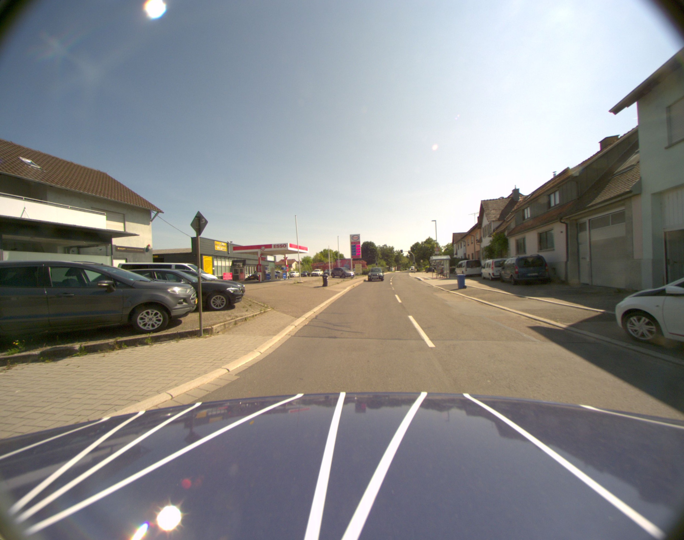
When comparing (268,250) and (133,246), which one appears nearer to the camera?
(133,246)

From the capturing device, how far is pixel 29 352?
15.4 feet

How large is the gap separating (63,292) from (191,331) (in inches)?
104

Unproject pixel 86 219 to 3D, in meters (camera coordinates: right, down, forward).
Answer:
(-13.11, -2.71, 12.25)

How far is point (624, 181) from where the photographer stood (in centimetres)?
975

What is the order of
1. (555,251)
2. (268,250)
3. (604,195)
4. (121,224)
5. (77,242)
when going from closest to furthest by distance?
(604,195) → (77,242) → (555,251) → (121,224) → (268,250)

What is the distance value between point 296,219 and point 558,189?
21217 millimetres

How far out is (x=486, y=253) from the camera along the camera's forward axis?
26891 mm

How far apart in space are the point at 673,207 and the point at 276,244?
97.2ft

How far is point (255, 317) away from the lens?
7.84 m

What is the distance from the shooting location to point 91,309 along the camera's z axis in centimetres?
473

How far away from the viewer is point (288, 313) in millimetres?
8901

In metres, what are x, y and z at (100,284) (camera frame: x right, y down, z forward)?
(-4.91, 0.25, 4.87)

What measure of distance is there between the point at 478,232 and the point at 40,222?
4179 centimetres

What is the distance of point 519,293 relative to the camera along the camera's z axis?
1064 centimetres

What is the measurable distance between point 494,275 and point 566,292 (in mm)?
10637

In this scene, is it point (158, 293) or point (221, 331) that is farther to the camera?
point (221, 331)

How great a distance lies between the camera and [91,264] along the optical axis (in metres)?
12.3

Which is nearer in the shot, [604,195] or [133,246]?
[604,195]

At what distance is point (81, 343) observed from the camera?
17.2 ft

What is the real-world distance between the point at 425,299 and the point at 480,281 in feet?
26.1

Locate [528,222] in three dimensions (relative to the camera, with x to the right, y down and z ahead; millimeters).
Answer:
(13734, -3693, 17783)

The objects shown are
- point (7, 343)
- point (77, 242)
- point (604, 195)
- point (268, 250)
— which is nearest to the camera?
point (7, 343)
